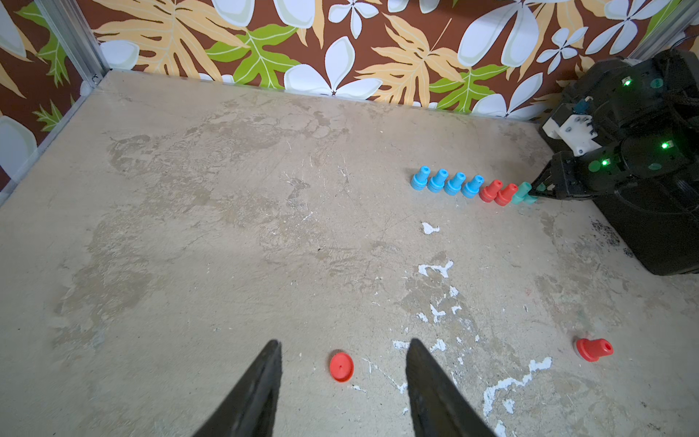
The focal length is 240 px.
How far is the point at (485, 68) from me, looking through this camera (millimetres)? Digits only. 589
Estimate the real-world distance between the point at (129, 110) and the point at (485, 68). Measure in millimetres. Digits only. 741
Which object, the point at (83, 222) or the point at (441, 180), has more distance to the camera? point at (441, 180)
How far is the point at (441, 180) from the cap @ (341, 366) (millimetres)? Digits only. 317
